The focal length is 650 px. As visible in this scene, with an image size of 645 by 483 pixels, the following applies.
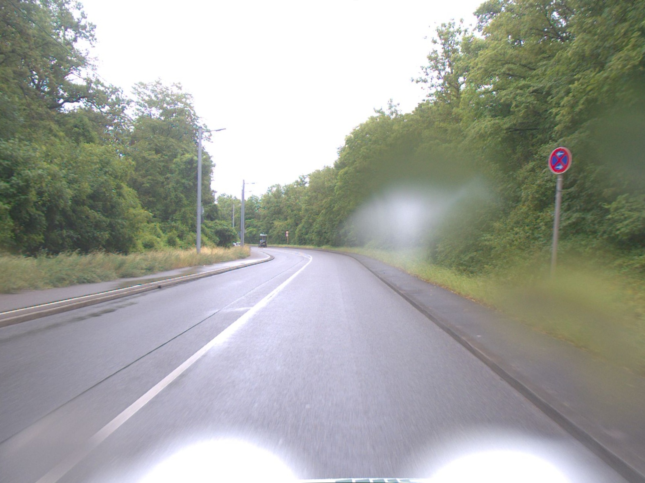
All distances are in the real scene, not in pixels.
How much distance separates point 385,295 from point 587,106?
790 centimetres

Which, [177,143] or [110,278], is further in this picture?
[177,143]

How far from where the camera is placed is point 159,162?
222 feet

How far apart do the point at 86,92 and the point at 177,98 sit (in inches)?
816

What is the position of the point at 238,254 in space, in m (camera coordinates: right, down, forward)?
(-7.47, 1.15, 58.33)

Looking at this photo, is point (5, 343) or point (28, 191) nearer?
point (5, 343)

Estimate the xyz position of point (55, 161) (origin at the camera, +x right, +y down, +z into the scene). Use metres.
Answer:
(-10.99, -3.14, 27.32)

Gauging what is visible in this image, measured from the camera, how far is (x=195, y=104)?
226 ft

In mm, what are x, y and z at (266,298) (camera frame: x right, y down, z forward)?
(-1500, 1456, 17525)

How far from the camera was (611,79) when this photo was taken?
48.8 ft

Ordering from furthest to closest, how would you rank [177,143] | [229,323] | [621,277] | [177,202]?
1. [177,143]
2. [177,202]
3. [621,277]
4. [229,323]

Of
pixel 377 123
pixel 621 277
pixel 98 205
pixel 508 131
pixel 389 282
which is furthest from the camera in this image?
pixel 377 123

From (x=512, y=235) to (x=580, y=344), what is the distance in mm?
10749

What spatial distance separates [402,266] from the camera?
31559 millimetres

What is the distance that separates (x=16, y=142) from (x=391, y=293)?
16823mm

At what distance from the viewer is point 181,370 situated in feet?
25.6

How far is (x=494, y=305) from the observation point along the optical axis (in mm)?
13610

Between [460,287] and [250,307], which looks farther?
[460,287]

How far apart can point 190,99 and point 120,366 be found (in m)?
63.5

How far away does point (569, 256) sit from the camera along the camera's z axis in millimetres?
17929

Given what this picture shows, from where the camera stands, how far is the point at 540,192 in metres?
19.9

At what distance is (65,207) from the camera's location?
2665 centimetres

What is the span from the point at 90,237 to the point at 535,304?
23944 millimetres
